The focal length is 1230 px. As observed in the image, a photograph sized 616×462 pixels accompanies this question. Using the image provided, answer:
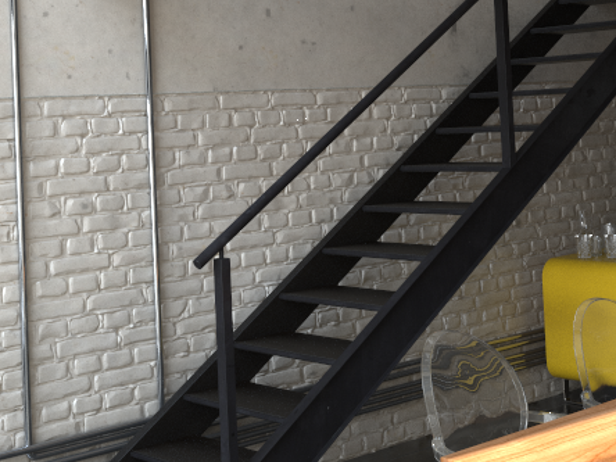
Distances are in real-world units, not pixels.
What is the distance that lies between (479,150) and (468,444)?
118 inches

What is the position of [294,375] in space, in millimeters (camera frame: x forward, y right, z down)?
(5691, -52, 637)

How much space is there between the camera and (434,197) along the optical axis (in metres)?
6.20

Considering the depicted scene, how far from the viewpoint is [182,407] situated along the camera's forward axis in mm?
5064

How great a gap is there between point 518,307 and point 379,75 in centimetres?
156

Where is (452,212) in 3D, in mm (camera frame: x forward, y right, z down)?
(5163, 607, -73)

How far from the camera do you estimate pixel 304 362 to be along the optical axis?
5.74m

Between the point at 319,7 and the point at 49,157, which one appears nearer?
the point at 49,157

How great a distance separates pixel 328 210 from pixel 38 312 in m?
1.47

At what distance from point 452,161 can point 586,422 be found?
3021 mm

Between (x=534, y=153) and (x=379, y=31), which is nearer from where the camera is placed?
(x=534, y=153)

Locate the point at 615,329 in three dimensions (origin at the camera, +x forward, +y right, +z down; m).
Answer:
(4.08, 1.02, 0.33)

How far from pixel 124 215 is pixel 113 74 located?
0.57m

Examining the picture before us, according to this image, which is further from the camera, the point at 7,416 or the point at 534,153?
the point at 534,153

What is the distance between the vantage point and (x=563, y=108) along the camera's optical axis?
542 centimetres

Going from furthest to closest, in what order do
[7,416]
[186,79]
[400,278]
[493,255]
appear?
[493,255] → [400,278] → [186,79] → [7,416]

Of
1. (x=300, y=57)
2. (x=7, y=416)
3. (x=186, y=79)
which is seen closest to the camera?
(x=7, y=416)

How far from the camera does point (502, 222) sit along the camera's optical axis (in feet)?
17.0

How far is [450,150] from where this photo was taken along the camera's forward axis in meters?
5.95

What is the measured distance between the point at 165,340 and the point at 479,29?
2.37 metres

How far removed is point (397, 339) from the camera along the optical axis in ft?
15.8

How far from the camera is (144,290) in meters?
5.19

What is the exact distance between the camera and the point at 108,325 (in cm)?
509
